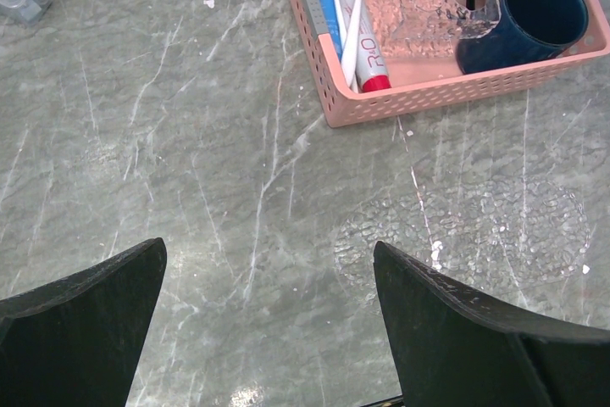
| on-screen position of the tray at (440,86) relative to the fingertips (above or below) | above |
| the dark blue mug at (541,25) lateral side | right |
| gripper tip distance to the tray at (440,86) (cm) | 26.1 |
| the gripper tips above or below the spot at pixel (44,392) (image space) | above |
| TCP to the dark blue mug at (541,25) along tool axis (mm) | 318 |
